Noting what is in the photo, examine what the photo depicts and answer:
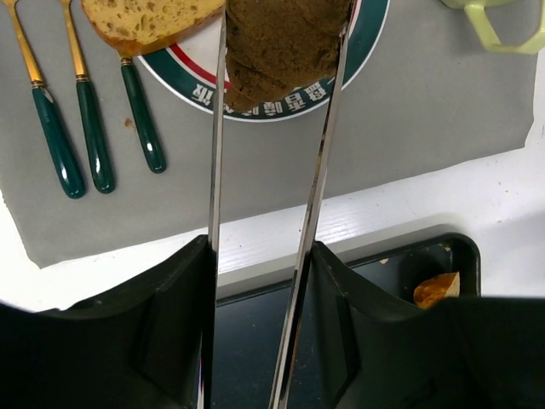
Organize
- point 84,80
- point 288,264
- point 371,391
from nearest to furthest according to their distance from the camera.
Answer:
point 371,391 → point 84,80 → point 288,264

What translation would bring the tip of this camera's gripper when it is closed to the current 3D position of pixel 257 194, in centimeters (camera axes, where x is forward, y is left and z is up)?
(13.7, 0.7, 2.8)

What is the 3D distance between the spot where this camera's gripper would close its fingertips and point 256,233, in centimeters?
16.0

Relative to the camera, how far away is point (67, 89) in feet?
0.790

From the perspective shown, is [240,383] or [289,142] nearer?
[289,142]

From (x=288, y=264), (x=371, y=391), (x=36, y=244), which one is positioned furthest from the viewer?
(x=288, y=264)

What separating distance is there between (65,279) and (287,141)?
226mm

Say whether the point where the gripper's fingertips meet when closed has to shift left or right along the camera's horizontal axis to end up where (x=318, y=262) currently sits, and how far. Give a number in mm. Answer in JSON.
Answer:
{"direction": "right", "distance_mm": 23}

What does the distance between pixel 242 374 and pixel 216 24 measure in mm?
327

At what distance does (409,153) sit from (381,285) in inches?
5.47

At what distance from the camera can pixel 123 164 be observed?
263 mm

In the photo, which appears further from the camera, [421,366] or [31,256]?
[31,256]

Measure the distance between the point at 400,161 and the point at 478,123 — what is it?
0.270ft

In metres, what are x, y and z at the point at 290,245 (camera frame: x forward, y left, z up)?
(0.320, -0.017, -0.036)

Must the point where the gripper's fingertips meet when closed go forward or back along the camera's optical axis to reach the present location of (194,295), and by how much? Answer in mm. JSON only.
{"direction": "back", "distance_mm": 23}

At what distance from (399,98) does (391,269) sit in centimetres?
17.1

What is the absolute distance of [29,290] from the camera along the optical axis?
0.284 metres

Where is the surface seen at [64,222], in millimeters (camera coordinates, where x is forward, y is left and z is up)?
(262, 164, -12)

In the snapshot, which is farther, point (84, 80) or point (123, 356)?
point (84, 80)

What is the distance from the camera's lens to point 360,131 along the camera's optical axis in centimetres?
28.9

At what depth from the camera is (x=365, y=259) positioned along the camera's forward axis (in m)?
0.329

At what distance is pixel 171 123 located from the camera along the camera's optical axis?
26.1cm

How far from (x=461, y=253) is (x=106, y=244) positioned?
343 mm

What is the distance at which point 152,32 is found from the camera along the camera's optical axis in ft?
0.695

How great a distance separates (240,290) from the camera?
316mm

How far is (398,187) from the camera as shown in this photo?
324 millimetres

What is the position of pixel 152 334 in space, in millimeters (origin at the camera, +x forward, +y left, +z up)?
(84, 30, -32)
